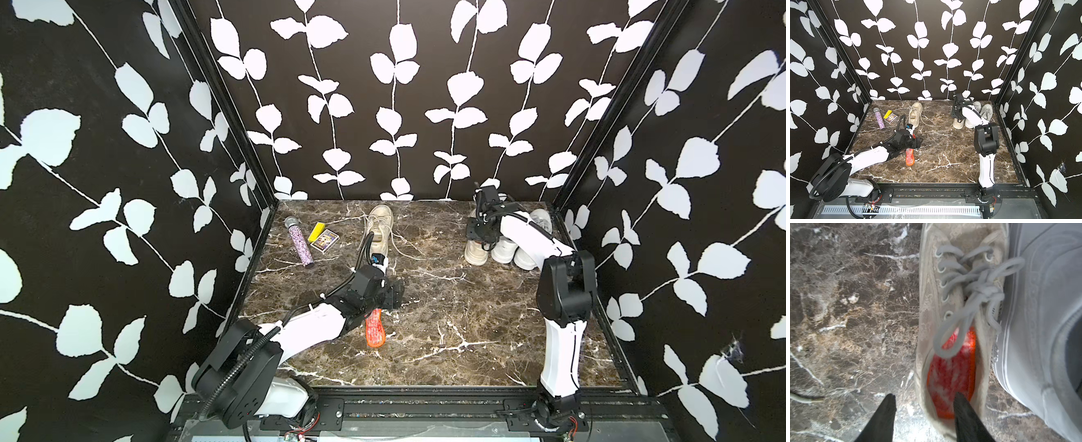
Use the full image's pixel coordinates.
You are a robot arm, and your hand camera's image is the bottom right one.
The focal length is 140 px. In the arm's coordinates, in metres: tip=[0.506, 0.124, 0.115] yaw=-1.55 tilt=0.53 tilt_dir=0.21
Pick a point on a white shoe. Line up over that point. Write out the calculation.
White shoe: pixel (1049, 299)
Where the gripper would land: (930, 365)
Gap right in the image ≈ 0.087 m
Gap up in the image ≈ 0.064 m
Image right, in the arm's axes = (cos(yaw), sin(yaw)) = (cos(-1.55), sin(-1.55)) = (0.021, -1.000)
Image up, in the arm's axes = (-sin(yaw), cos(yaw)) = (1.000, 0.021)
Move = gap right · image right + gap up · image up = 0.087 · (0.021, -1.000) + 0.064 · (1.000, 0.021) = (0.066, -0.086) m
Goal = tip + move = (0.506, 0.124) + (0.066, -0.086) = (0.572, 0.038) m
Distance to move = √(0.066² + (-0.086)²) = 0.108 m
Lined up before the move (within 0.02 m)? 0.108 ≥ 0.02, so no
